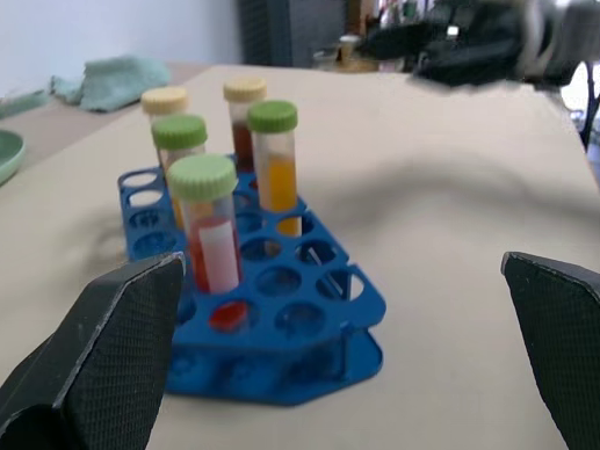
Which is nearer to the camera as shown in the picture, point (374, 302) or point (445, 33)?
point (374, 302)

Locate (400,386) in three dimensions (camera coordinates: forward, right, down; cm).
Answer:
(25.2, 5.6, 9.0)

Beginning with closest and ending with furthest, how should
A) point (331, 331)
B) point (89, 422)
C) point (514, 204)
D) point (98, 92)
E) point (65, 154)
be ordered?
point (89, 422)
point (331, 331)
point (514, 204)
point (65, 154)
point (98, 92)

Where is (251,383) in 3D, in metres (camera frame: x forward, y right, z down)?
(0.254, -0.027, 0.089)

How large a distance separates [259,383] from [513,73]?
0.930 ft

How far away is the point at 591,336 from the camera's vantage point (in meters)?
0.071

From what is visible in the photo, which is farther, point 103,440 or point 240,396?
point 240,396

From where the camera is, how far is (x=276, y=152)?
32.1 centimetres

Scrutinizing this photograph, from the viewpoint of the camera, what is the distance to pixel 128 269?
0.084m

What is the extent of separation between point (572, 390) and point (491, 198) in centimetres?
38.0

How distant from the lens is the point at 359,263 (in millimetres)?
351

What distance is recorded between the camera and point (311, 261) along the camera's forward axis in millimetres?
308

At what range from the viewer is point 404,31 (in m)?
0.352

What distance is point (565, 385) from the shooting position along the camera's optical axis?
0.078m

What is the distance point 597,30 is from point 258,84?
26.6cm

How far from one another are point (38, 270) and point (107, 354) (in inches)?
13.43

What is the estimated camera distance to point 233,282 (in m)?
0.267

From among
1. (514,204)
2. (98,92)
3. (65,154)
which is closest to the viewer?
(514,204)

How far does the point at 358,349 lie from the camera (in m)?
0.272

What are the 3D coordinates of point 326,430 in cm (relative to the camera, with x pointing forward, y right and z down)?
(23.1, 1.4, 10.6)

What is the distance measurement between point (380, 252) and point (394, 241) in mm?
18

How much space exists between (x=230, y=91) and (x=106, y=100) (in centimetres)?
40.4

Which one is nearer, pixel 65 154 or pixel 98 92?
pixel 65 154
